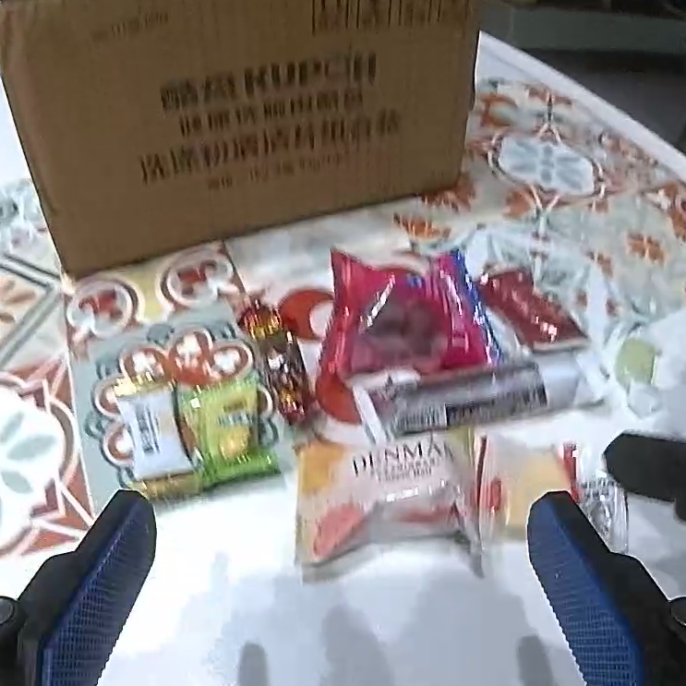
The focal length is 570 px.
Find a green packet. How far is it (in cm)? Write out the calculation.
Position in the image: (222, 414)
Endpoints: (189, 439), (261, 421)
Span in the image = √((261 − 189)² + (439 − 421)²) = 74 px
Actual span ≈ 2.8 cm
Depth = focal length × actual span / span in the image = 570 × 2.8 / 74 = 21.6 cm
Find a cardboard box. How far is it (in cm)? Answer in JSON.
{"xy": [211, 84], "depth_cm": 22.4}
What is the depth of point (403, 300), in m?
0.229
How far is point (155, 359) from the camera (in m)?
0.242
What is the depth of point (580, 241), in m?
0.302
